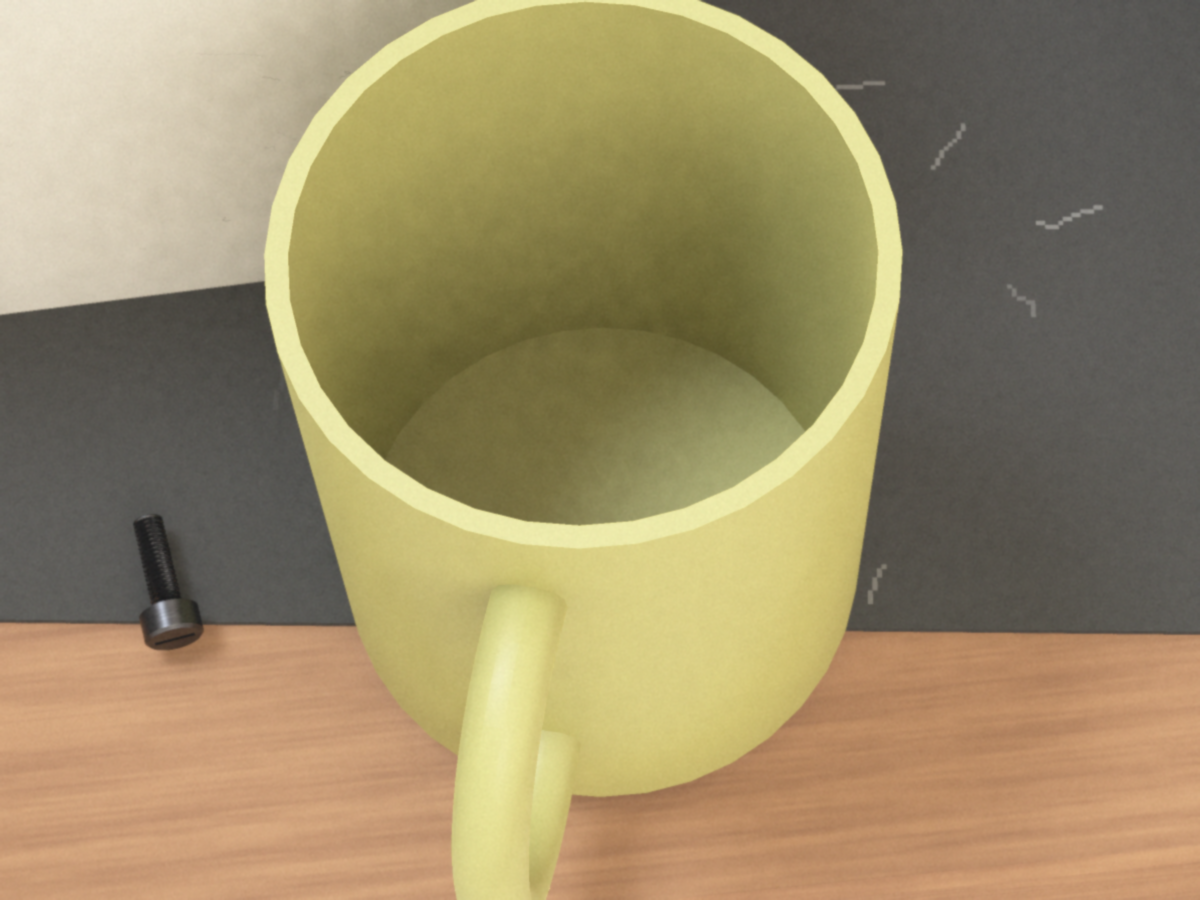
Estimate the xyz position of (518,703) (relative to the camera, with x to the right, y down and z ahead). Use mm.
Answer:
(-10, 32, 364)

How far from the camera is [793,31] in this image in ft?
1.660

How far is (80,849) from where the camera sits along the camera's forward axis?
17.75 inches

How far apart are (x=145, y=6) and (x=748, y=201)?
91mm

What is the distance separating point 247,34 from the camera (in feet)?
1.379

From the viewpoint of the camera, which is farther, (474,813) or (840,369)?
(840,369)

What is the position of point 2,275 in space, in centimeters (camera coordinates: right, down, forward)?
(-9.7, -2.8, 47.5)

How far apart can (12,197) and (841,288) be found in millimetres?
133

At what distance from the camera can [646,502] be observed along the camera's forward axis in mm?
466

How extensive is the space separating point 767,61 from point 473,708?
0.095 metres

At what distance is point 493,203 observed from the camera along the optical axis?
1.424ft

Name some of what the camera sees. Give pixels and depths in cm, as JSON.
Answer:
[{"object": "mug", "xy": [581, 367], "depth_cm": 47.6}]

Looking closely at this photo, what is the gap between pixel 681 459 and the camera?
0.469 metres

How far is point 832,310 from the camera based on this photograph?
16.62 inches

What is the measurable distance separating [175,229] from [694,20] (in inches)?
4.58

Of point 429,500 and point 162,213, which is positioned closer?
point 429,500

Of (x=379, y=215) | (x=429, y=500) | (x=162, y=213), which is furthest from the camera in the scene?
(x=162, y=213)

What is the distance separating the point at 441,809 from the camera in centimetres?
45.2
